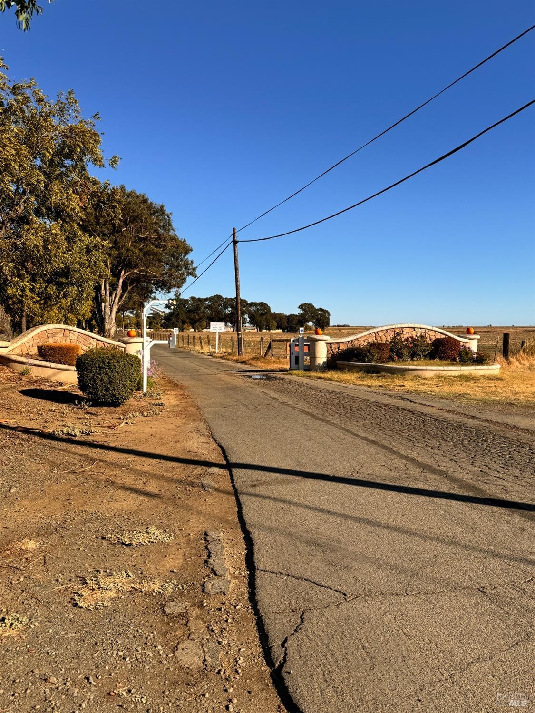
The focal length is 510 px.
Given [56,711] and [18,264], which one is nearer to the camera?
[56,711]

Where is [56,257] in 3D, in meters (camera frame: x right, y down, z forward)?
(-7.01, -3.30, 16.81)

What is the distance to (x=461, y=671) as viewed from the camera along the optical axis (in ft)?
8.21

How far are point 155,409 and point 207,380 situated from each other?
23.4ft

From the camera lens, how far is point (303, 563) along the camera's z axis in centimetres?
373

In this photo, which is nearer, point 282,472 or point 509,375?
point 282,472

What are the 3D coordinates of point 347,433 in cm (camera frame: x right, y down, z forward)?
(135, 130, 859)

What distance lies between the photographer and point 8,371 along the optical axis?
14.9 m

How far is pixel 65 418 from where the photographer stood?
9273 mm

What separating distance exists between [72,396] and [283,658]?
407 inches

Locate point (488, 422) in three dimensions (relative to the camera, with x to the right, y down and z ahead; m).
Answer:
(4.16, 1.25, 9.55)

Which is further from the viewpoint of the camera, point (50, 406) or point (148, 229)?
point (148, 229)

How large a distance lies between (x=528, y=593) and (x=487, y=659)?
853 millimetres

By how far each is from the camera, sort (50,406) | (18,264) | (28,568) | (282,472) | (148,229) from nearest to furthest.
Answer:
(28,568) < (282,472) < (50,406) < (18,264) < (148,229)

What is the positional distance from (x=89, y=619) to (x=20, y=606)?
0.48 meters

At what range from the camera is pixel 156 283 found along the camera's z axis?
45281 millimetres

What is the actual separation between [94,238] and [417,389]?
12895 millimetres

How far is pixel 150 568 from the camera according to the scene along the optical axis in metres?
3.70

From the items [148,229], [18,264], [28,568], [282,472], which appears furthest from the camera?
[148,229]

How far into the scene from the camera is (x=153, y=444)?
762cm

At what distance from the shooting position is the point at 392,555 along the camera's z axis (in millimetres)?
3818

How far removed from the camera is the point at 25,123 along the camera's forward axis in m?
17.2

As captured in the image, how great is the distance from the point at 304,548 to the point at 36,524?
2.35 metres
